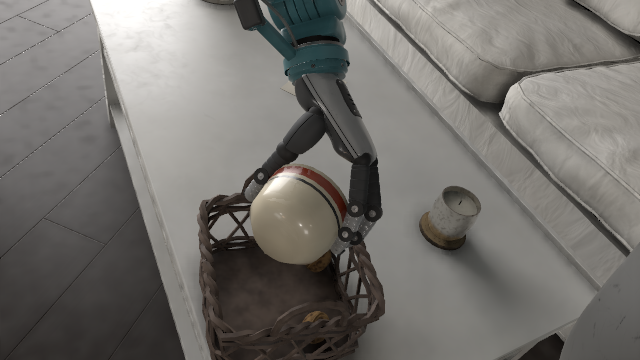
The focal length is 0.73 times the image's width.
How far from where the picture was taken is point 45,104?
136.3 centimetres

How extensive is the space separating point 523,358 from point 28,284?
1.12m

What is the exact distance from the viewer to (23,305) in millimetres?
953

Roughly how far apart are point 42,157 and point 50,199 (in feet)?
0.50

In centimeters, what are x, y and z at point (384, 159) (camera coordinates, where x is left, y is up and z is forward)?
(-11.3, 3.6, 82.6)

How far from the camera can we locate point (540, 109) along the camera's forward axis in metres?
1.09

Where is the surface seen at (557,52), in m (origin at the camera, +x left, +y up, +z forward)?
(-0.659, 0.354, 1.309)

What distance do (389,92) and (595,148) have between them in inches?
18.22

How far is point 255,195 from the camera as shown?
46.4 centimetres

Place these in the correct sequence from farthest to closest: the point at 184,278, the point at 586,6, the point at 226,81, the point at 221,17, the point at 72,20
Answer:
the point at 72,20, the point at 586,6, the point at 221,17, the point at 226,81, the point at 184,278

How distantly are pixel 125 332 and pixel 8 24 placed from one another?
4.045 ft

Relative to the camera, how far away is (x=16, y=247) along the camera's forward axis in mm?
1037

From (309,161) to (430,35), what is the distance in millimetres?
767

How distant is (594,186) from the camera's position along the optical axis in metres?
1.00

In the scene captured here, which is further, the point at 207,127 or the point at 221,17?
the point at 221,17

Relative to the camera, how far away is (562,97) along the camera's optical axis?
112.2 cm

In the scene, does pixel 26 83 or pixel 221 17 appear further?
pixel 26 83

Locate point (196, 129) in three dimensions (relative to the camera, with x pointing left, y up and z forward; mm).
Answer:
(203, 83, 775)

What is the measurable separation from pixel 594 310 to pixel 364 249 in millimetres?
271

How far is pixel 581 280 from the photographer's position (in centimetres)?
72.5

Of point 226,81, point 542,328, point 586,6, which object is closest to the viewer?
point 542,328

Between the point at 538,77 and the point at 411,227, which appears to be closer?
the point at 411,227

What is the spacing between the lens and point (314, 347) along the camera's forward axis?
551 mm
